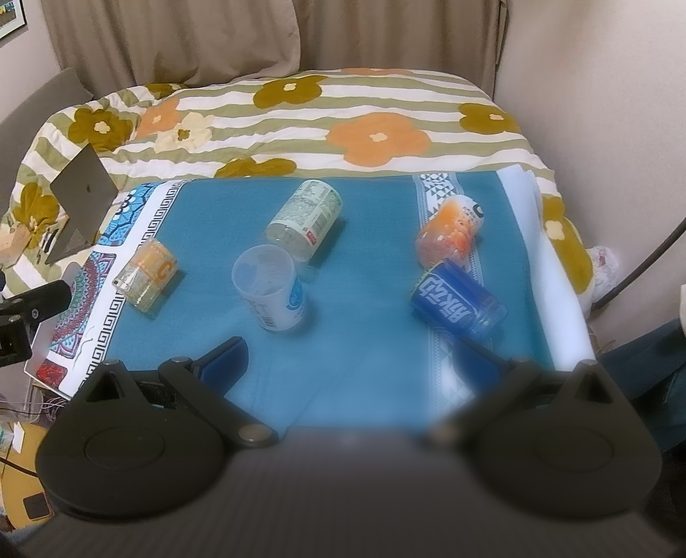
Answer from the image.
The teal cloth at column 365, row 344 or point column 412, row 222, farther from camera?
point column 412, row 222

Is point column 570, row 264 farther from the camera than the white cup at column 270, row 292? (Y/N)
Y.

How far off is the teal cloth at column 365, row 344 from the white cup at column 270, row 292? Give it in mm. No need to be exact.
109

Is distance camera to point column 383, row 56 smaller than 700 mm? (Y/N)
N.

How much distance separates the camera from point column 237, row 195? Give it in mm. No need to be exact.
468

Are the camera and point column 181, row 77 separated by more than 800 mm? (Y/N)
Y.

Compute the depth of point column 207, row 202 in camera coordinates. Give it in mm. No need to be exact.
462

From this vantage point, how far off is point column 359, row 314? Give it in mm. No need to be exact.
340

